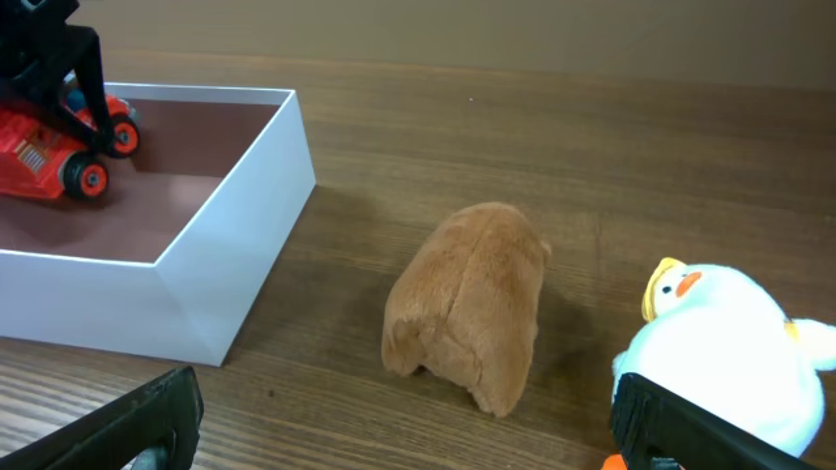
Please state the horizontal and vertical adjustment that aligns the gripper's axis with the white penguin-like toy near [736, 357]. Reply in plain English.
To center the white penguin-like toy near [736, 357] on the tool axis, the gripper moves 0.130 meters to the right and 0.045 meters down.
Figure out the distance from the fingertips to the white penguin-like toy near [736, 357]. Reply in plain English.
Distance from the fingertips to the white penguin-like toy near [736, 357]: 0.151 meters.
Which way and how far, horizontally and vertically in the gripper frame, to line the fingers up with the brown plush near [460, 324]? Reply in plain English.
To center the brown plush near [460, 324] on the tool axis, the gripper moves 0.021 meters to the right and 0.048 meters down.
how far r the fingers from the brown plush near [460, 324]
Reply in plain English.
The distance separating the brown plush near [460, 324] from the fingertips is 0.103 meters.
